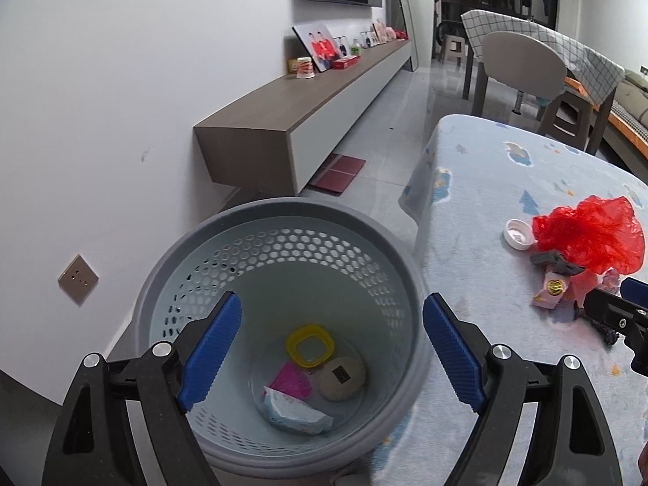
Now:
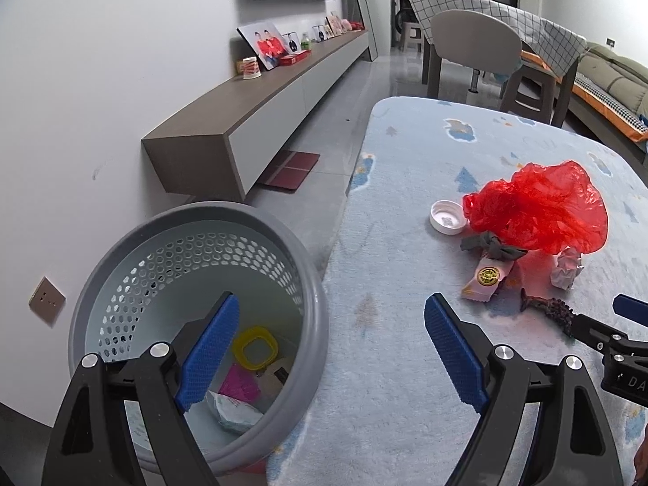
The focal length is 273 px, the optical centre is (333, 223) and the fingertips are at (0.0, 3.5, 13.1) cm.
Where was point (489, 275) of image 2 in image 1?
[556, 286]
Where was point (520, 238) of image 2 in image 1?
[579, 257]
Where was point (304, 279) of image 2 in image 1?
[415, 279]
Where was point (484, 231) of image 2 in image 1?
[552, 249]
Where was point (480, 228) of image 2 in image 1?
[547, 246]
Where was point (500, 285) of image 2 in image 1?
[562, 296]
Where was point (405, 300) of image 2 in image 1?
[490, 304]
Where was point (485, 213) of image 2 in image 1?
[553, 234]
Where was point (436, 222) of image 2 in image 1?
[511, 237]
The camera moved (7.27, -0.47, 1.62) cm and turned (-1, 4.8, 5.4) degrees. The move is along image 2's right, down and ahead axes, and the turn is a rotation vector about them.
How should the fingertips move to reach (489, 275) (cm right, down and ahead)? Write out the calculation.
Same point in image 1: (556, 286)
Lens distortion: too large to triangulate
Depth ~ 18.9 cm
Right of the camera ~ 12.4 cm
Down from the camera ~ 4.2 cm
Offset = (right, down, depth) - fingertips = (12.4, 4.2, 18.9) - (0.0, 3.5, 13.1) = (12.4, 0.7, 5.8) cm
Would closing now pinch that exact spot? no
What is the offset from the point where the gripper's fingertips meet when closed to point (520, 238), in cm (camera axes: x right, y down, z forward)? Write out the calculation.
Same point in image 1: (579, 257)
Lens distortion: too large to triangulate
Depth ~ 19.1 cm
Right of the camera ~ 15.8 cm
Down from the camera ~ 1.3 cm
Offset = (right, down, depth) - fingertips = (15.8, 1.3, 19.1) - (0.0, 3.5, 13.1) = (15.8, -2.2, 6.0) cm
Would closing now pinch that exact spot? no
